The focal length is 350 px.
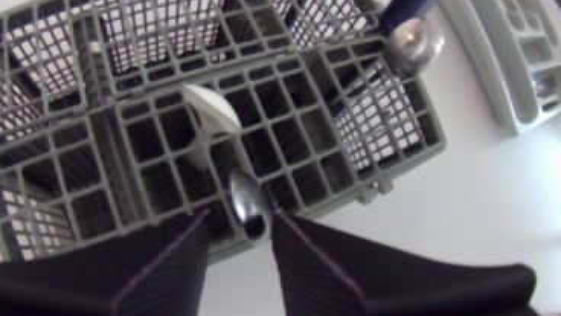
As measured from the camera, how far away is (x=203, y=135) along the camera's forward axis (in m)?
0.14

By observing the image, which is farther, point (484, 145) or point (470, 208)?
point (484, 145)

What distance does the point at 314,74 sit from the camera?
16.7cm

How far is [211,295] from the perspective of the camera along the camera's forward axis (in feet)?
0.76

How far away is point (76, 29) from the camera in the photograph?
13.6 cm

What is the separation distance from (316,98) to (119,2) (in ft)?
0.35

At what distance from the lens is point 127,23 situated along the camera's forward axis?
0.461 feet

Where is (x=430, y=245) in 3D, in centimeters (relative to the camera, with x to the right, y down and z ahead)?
(14.2, 8.2, 29.6)

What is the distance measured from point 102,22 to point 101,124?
5.6 cm

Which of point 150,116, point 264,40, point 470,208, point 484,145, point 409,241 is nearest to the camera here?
point 150,116

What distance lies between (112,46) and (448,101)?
13.36 inches

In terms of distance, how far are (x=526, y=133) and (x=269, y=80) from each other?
41.8 centimetres

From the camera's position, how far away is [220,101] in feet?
0.39

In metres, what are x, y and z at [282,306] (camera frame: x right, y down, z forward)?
(0.004, 0.112, 0.245)

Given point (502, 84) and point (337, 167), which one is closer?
point (337, 167)

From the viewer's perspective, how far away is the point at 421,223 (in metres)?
0.30

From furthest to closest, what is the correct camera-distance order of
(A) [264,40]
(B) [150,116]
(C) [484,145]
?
(C) [484,145]
(A) [264,40]
(B) [150,116]

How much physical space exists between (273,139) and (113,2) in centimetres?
10.5

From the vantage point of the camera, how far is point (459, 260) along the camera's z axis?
0.993ft

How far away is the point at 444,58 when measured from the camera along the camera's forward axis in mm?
367

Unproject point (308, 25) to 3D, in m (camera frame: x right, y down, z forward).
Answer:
(0.016, -0.069, 0.172)

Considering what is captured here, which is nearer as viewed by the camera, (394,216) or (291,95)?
(291,95)

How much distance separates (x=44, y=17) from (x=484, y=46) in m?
0.42
